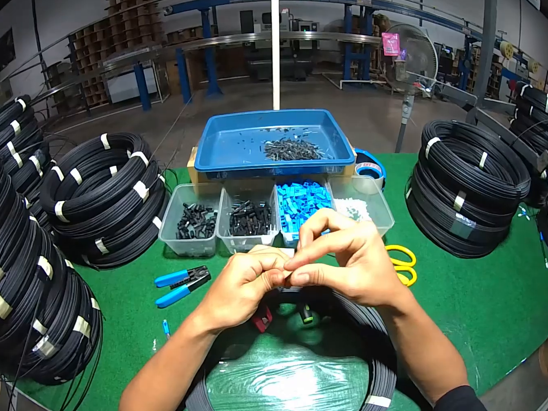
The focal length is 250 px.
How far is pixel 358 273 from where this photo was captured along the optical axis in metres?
0.213

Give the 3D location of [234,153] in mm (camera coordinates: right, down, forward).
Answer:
(-96, -127, 604)

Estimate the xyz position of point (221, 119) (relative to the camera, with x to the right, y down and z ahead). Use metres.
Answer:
(-0.152, -0.251, 0.692)

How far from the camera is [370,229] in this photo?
0.224 meters

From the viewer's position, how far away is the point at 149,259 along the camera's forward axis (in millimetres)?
496

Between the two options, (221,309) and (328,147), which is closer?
(221,309)

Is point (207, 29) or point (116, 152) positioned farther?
point (207, 29)

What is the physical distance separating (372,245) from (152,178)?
1.538ft

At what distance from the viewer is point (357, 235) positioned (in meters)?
0.224

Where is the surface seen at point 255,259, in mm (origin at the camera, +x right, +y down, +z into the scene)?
(-20, 59, 269)

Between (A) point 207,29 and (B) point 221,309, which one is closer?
(B) point 221,309

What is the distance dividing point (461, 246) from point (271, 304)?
0.428 meters

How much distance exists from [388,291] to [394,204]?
1.503 ft

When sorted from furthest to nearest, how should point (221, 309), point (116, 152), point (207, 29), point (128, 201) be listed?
point (207, 29)
point (116, 152)
point (128, 201)
point (221, 309)

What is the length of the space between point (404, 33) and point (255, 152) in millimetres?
1175

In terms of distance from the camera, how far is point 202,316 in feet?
0.786

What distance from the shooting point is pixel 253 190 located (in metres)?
0.580

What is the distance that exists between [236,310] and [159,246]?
0.353 meters

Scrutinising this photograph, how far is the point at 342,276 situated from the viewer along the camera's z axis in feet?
0.704

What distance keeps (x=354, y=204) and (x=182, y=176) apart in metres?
0.489

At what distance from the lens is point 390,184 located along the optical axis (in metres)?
0.665

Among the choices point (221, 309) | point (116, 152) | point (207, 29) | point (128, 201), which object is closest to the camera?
point (221, 309)

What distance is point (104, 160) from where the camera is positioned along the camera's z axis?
1.799 feet
